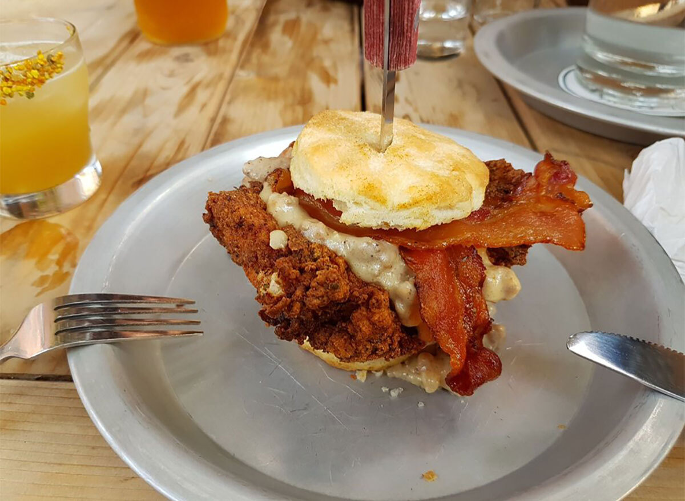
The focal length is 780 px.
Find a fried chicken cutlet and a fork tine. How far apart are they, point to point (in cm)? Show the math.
Fried chicken cutlet: pixel (321, 278), depth ≈ 29.3 cm
Fork tine: pixel (115, 323), depth ≈ 31.2 cm
Difference across the image ≈ 8.5 cm
Depth difference = 31.2 - 29.3 = 1.9 cm
Total distance = sqrt(difference across the image^2 + depth difference^2) = sqrt(8.5^2 + 1.9^2) = 8.7 cm
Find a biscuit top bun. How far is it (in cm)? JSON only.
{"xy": [386, 176], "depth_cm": 30.6}
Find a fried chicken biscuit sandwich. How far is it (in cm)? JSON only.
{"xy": [390, 244], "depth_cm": 30.7}
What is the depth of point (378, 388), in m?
0.33
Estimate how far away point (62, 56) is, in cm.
39.6
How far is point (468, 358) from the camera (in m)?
0.31
